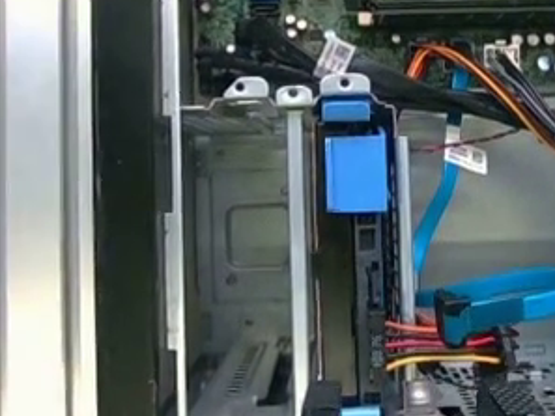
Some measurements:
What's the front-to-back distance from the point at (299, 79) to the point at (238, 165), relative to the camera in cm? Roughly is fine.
8cm
